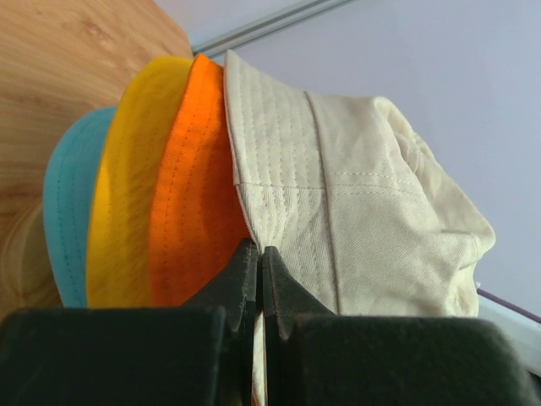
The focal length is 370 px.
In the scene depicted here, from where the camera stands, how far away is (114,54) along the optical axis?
429mm

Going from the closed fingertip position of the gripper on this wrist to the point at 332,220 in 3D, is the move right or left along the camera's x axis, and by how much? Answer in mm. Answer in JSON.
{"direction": "right", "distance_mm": 29}

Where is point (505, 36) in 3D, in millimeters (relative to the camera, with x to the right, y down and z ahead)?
(467, -329, 730)

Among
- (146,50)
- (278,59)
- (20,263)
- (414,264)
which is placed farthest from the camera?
(278,59)

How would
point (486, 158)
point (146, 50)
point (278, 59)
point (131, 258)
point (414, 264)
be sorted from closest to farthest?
point (131, 258)
point (414, 264)
point (146, 50)
point (486, 158)
point (278, 59)

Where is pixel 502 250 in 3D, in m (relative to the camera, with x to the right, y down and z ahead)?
(0.474, 0.098, 0.749)

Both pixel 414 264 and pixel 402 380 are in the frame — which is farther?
pixel 414 264

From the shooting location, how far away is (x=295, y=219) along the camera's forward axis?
0.145m

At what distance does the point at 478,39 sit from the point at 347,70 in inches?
10.30

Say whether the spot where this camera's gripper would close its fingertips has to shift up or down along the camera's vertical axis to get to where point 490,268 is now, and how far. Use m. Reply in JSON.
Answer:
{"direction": "down", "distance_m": 0.115}

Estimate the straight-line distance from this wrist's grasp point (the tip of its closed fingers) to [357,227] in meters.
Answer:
0.041

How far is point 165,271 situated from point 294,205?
56 mm

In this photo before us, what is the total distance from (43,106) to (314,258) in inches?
10.42

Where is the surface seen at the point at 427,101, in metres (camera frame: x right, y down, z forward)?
(0.325, -0.211, 0.762)

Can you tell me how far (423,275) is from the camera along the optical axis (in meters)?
0.156

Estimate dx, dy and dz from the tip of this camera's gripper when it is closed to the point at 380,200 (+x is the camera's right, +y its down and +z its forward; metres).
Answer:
(0.051, -0.021, 0.008)

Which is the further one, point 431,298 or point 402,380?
point 431,298

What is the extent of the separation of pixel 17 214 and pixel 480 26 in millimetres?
854

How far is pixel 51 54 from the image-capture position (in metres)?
0.316

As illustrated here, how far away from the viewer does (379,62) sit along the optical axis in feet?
2.546

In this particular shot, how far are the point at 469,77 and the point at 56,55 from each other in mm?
741

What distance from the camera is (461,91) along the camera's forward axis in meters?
0.750

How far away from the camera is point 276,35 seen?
2.663 feet

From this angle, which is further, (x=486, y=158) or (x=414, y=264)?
(x=486, y=158)

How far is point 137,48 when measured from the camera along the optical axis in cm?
49.4

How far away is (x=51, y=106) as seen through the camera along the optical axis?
29.8 cm

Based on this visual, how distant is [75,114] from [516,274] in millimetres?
830
